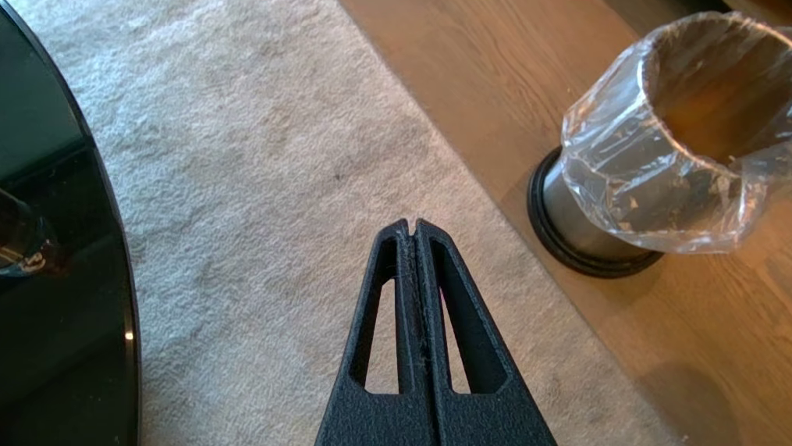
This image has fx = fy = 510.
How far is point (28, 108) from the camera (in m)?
0.33
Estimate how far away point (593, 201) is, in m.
0.54
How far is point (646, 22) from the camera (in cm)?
93.7
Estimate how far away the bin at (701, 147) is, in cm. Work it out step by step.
Real size ≈ 22.1 cm
Edges: (622, 53), (758, 216)
Size in the image = √((758 - 622)² + (216 - 53)²) = 212 px
Depth = focal length · real size / size in the image = 510 · 22.1 / 212 = 53.2 cm
